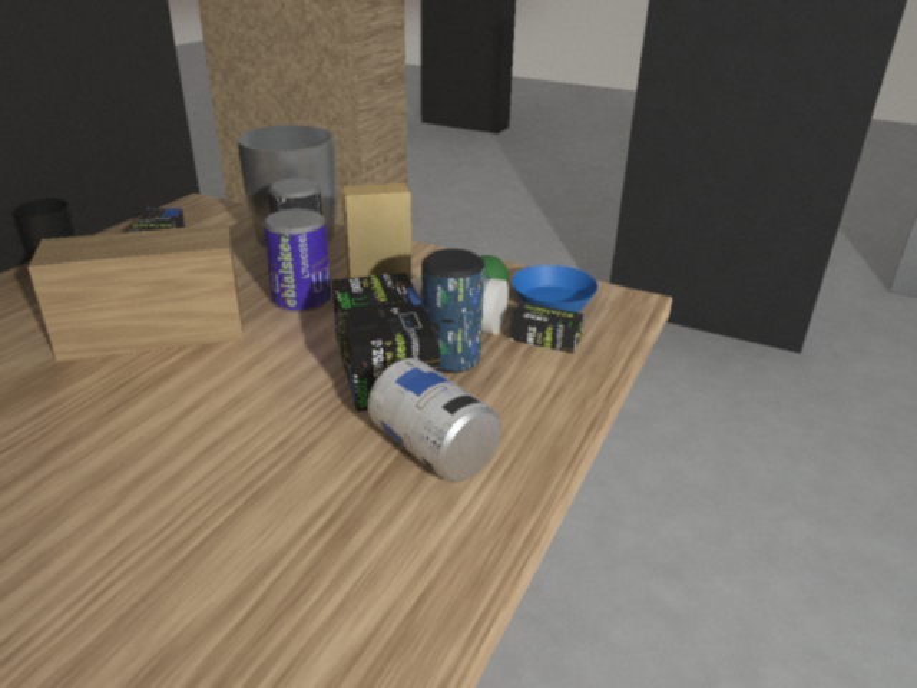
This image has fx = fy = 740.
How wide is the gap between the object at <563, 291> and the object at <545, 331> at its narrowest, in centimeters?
2.2
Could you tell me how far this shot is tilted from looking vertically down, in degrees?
59
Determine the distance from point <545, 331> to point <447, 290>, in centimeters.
15.1
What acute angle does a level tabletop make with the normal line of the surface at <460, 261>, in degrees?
90
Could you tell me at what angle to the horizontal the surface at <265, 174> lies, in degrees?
89
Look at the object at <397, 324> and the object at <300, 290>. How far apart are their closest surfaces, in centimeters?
7.4
